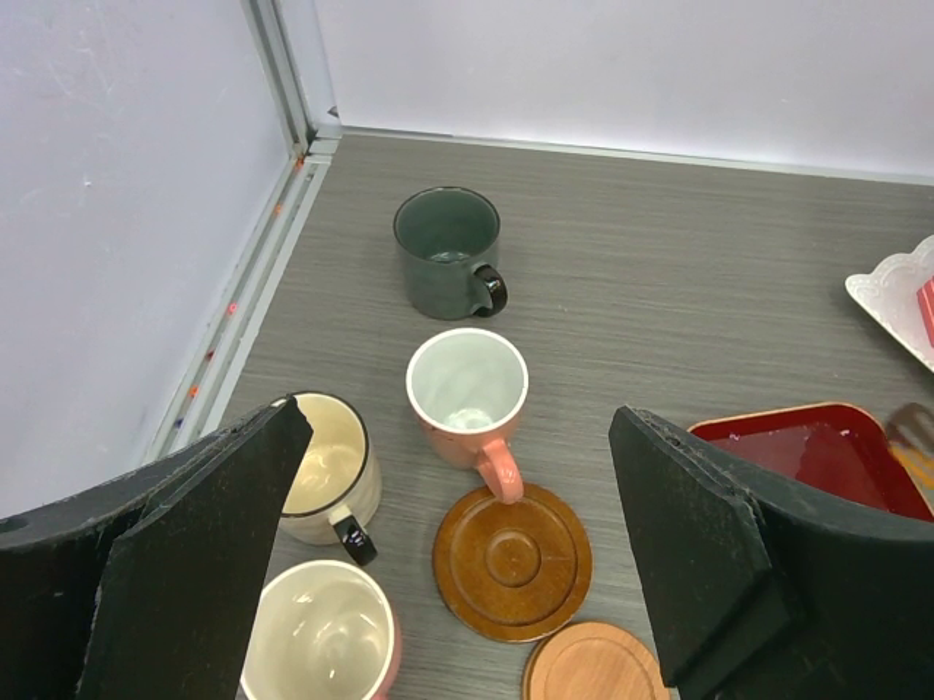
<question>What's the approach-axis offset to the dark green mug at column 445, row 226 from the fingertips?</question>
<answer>About 34.5 cm.</answer>
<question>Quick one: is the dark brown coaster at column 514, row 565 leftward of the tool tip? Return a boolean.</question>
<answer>False</answer>
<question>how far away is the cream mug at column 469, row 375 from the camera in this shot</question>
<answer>About 43.4 cm.</answer>
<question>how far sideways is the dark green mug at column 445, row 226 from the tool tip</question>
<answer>1.5 cm left.</answer>
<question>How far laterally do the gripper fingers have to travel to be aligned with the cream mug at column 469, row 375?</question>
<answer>0.5 cm right.</answer>
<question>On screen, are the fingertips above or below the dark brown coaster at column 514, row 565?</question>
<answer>Above.</answer>
